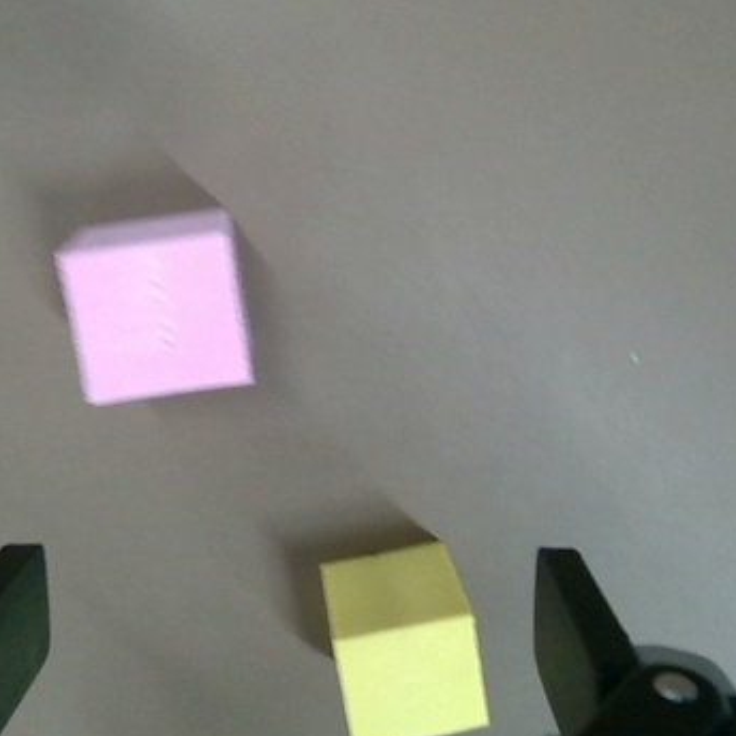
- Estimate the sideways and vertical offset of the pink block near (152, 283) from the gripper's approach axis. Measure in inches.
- The gripper should go 2.4 in left and 1.9 in up.
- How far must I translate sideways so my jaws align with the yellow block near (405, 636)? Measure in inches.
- Approximately 1.5 in right.
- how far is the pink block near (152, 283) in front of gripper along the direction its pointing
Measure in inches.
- 6.1 in along the approach axis.
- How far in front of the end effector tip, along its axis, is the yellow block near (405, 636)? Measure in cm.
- It's 18.5 cm.
